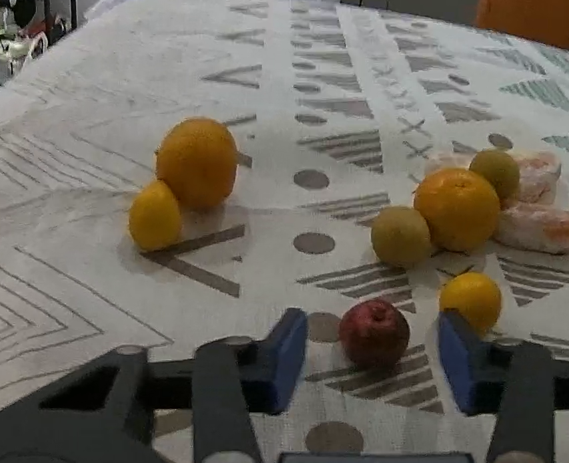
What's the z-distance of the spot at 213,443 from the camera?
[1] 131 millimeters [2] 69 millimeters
2
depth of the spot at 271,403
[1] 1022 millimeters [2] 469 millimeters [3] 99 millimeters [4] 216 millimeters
3
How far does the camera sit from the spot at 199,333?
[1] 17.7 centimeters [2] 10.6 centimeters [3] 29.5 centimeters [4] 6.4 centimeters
1
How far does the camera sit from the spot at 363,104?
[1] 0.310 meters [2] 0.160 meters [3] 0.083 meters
1
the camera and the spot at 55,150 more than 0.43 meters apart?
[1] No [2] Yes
1
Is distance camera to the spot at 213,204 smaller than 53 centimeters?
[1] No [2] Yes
2
